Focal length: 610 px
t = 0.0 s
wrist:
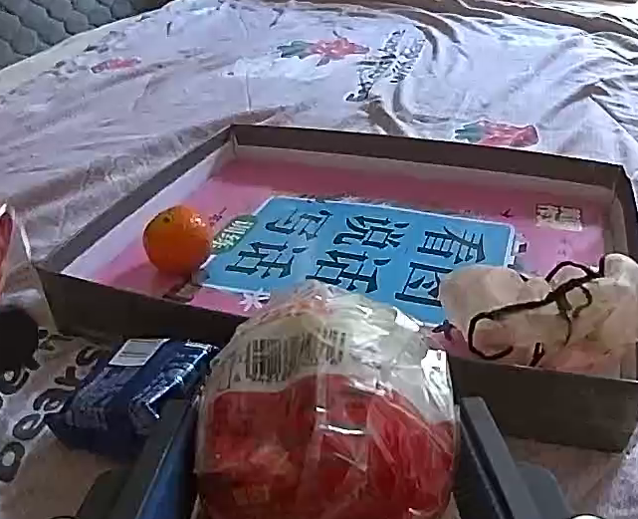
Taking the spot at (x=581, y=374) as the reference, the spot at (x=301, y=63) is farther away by 46.6 centimeters.
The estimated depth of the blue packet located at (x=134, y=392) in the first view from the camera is 22.5 centimeters.
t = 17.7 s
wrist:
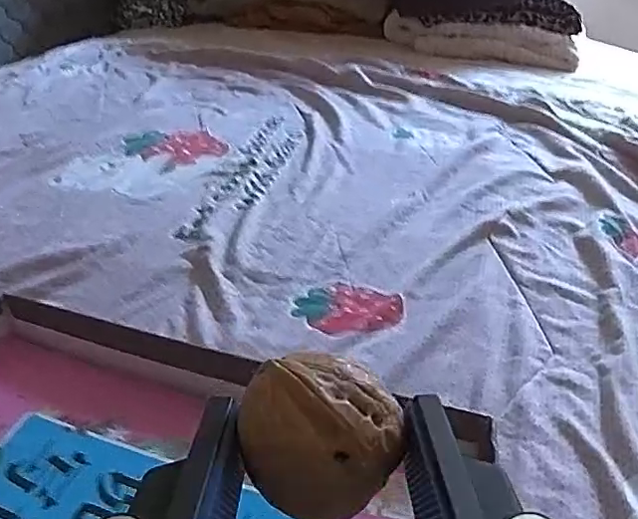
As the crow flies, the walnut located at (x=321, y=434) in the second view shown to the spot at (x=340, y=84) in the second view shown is 75.0 centimeters.
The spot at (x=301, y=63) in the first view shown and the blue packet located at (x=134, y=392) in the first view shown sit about 53.1 centimeters from each other.
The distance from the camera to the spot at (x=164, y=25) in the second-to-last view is 88.6 centimeters.
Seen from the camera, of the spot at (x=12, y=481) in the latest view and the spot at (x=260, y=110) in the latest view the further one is the spot at (x=260, y=110) in the latest view.
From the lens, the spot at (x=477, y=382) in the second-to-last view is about 22.7 centimeters away.
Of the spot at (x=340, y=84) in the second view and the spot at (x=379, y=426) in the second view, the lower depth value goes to the spot at (x=379, y=426) in the second view.
